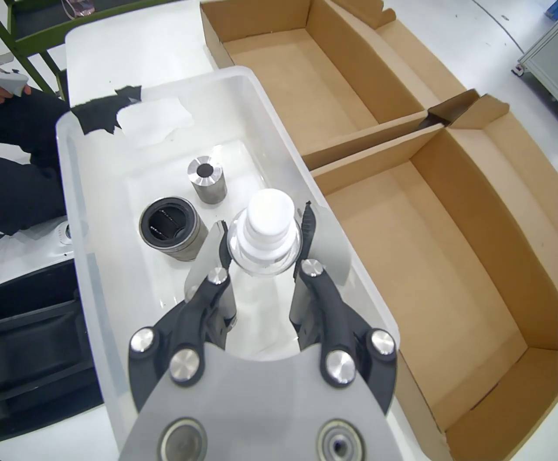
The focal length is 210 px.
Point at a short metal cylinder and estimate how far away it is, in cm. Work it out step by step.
Position in the image: (206, 177)
Edges: (194, 188), (223, 171)
Size in pixels = √((223 - 194)² + (188 - 171)²) = 34 px
True size ≈ 3.6 cm
Distance = focal length × true size / size in pixels = 210 × 3.6 / 34 = 22.2 cm
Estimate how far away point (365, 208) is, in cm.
28.0
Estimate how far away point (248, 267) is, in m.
0.106
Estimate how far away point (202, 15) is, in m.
0.312
